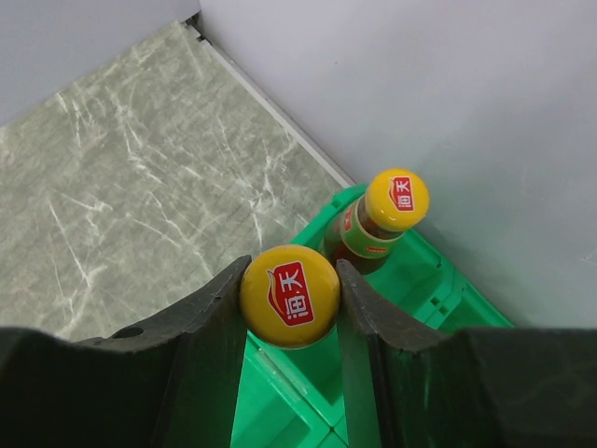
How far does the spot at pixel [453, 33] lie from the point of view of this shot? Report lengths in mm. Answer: Estimated at 218 mm.
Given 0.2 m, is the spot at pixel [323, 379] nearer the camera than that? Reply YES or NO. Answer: NO
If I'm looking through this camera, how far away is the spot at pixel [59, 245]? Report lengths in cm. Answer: Looks like 35.8 cm.
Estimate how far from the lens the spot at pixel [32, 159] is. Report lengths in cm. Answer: About 37.9 cm from the camera.
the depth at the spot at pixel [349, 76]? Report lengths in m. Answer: The spot at pixel [349, 76] sits about 0.320 m away.
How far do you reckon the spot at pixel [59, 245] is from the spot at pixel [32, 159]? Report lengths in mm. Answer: They're about 102 mm apart.
